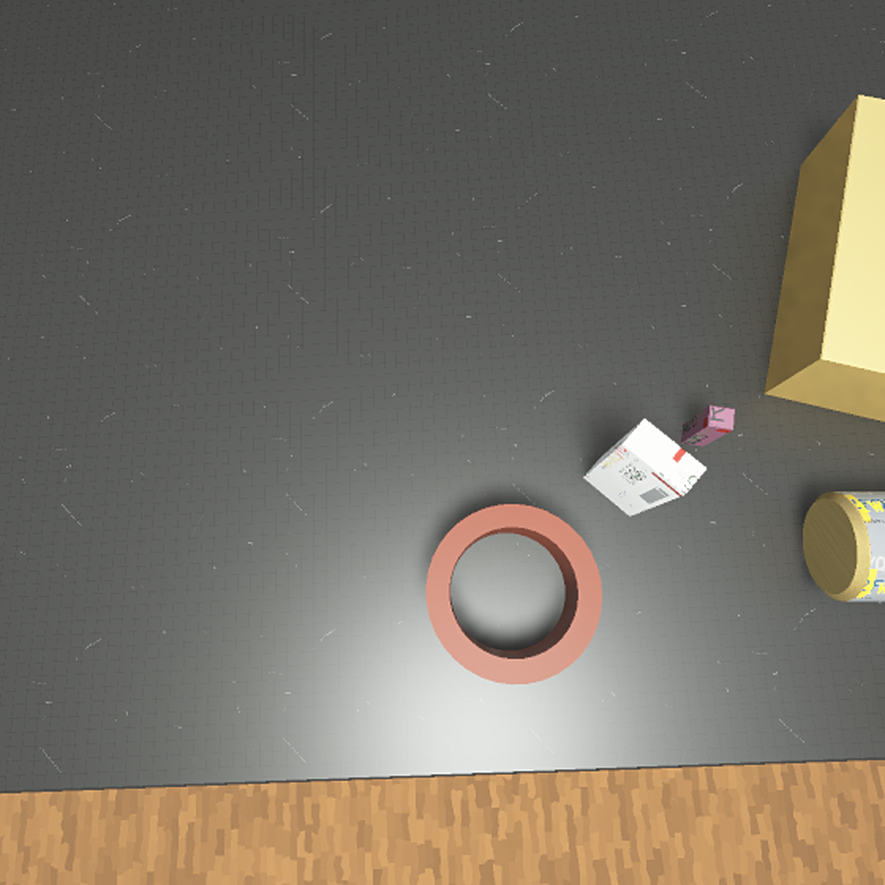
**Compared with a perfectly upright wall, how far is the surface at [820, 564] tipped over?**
Approximately 0 degrees.

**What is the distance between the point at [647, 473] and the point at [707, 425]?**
Approximately 81 millimetres.

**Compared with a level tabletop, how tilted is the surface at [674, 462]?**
Approximately 0 degrees.

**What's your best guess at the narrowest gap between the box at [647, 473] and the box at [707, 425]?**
Approximately 45 millimetres.

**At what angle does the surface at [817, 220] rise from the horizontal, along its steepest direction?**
Approximately 90 degrees.

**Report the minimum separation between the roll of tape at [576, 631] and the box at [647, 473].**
Approximately 40 millimetres.

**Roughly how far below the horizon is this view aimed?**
Approximately 77 degrees.

